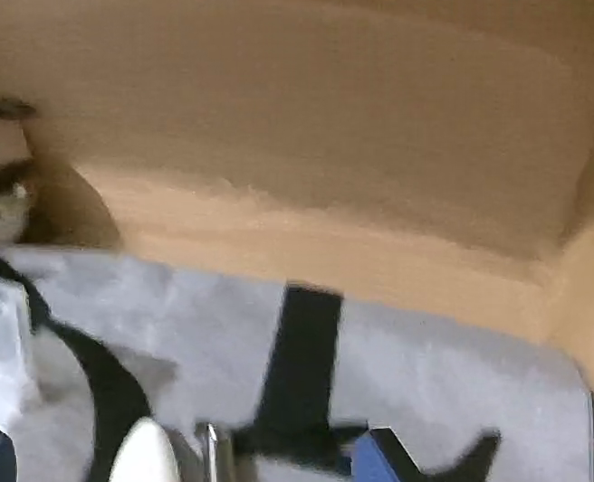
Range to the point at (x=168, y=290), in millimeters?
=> It's 375 mm away.
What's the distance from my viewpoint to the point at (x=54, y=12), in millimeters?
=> About 360 mm.
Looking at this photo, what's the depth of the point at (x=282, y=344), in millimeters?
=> I'd estimate 349 mm.
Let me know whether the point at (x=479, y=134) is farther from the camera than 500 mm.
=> No
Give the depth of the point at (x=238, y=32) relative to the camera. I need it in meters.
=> The point at (x=238, y=32) sits about 0.365 m away.
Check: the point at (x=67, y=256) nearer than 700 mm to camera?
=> Yes
